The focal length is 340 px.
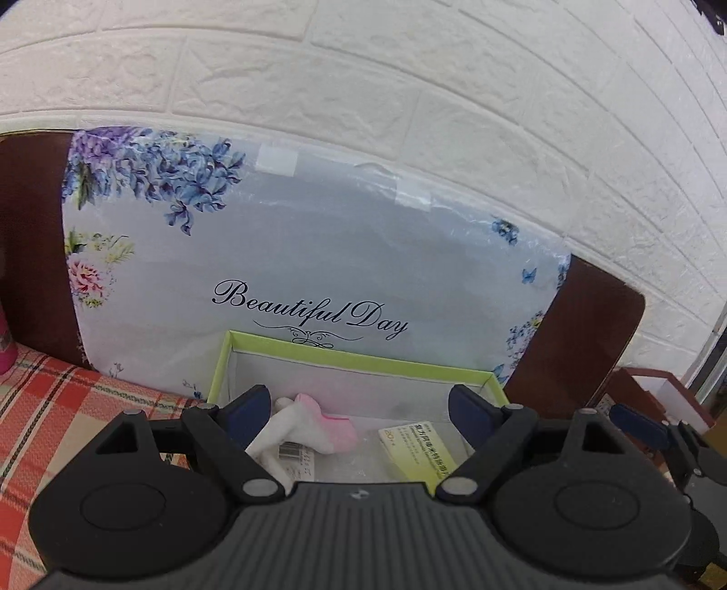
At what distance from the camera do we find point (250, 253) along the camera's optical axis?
25.3 cm

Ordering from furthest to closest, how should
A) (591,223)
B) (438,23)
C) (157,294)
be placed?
1. (591,223)
2. (157,294)
3. (438,23)

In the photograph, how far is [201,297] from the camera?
0.266m

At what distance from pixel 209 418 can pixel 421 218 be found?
21.9 cm

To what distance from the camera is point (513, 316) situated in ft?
1.053

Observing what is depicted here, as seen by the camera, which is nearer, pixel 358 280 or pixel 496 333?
pixel 358 280

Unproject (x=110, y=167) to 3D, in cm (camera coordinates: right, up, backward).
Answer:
(-19.7, 11.1, -19.8)

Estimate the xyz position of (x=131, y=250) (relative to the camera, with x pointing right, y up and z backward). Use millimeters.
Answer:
(-190, 48, -233)

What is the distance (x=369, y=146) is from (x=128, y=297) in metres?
0.246

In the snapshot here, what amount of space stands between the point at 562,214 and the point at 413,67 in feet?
0.684

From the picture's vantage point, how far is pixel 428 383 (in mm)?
339

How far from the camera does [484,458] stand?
6.9 cm

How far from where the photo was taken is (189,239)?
239mm

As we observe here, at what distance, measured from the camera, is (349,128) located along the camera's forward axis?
9.35 inches

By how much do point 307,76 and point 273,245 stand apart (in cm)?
13.7

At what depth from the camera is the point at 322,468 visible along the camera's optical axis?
0.916 feet

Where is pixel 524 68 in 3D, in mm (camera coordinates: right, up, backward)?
(147, 212, -216)

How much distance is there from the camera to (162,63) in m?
0.182

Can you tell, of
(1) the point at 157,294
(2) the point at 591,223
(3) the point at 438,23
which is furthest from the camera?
(2) the point at 591,223

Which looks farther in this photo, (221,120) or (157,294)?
(157,294)

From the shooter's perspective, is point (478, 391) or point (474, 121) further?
point (478, 391)

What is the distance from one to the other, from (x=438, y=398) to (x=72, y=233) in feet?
1.315

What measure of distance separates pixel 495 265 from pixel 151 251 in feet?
0.981
